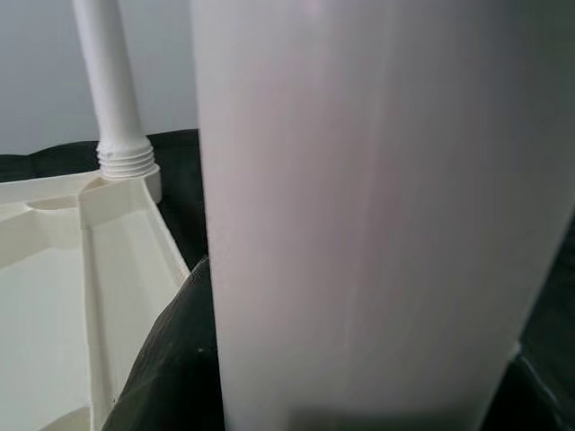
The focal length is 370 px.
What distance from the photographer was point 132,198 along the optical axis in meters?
0.302

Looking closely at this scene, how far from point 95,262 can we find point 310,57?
243 mm

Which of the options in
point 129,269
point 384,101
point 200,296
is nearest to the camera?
point 384,101

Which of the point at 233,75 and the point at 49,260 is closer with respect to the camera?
the point at 233,75

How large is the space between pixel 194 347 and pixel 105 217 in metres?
0.264

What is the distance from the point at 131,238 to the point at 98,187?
0.190ft

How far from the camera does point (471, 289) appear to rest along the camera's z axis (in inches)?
2.16

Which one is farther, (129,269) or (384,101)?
(129,269)

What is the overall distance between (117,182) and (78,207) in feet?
0.114

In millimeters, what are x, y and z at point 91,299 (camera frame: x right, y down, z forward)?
(-113, 50, 208)

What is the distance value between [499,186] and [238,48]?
3.9cm

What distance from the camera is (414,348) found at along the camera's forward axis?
0.190ft

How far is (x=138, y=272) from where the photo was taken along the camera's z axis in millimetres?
236

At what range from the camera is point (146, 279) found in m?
0.230

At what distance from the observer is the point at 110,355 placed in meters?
0.172

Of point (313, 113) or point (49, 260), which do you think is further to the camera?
point (49, 260)

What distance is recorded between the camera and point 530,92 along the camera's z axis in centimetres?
4.4

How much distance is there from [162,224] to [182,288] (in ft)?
0.683

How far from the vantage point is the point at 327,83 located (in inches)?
1.75

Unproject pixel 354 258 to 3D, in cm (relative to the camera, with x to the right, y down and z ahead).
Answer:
(0.9, 0.7, 5.2)

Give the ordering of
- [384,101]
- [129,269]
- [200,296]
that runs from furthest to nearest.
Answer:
[129,269] → [200,296] → [384,101]

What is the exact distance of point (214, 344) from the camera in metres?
0.059

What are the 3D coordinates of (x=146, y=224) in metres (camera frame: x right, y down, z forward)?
(-0.112, 0.010, 0.290)
